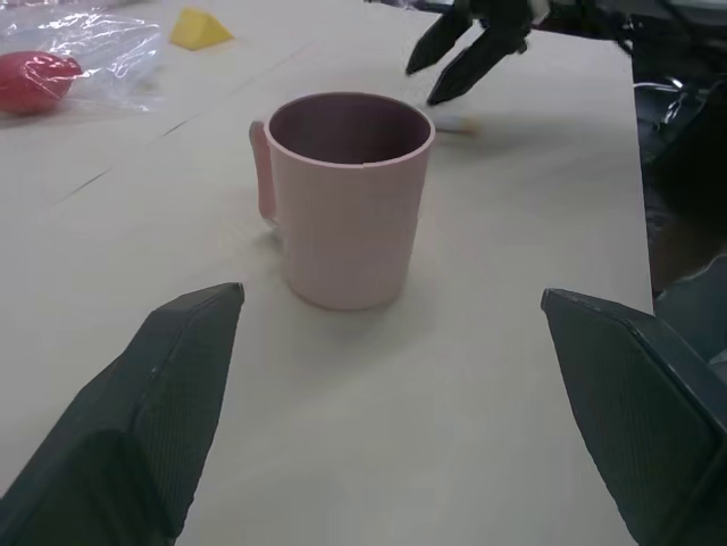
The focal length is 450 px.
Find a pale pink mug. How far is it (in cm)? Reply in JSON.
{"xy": [361, 175], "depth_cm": 18.5}
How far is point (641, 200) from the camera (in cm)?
34.8
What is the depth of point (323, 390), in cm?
20.6
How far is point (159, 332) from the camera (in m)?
0.071
